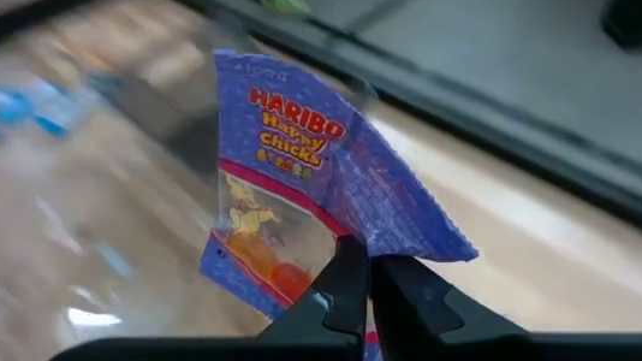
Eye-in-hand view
Query: Kindly provide the distance between the spot at pixel column 333, row 4 and the purple candy packet at column 304, row 169. Use inches.
Result: Approximately 95.7 inches
Query: Kindly provide the distance between the spot at pixel column 495, row 58 and the spot at pixel column 311, row 58. Use inches.
Result: Approximately 67.9 inches
Query: Kindly provide the distance between the spot at pixel column 499, row 202 and the spot at pixel column 525, row 323. Use inches.
Result: Approximately 3.9 inches
Query: Kindly provide the distance between the spot at pixel column 583, row 81 and the spot at pixel column 265, row 250. Use inches.
Result: Approximately 80.6 inches
Query: Find the distance between the purple candy packet at column 304, row 169 and the camera. Use inches.
Result: Approximately 4.6 inches
Query: How far is the spot at pixel column 265, row 250 from me, looking through this camera? Use inches.
Result: Approximately 5.1 inches
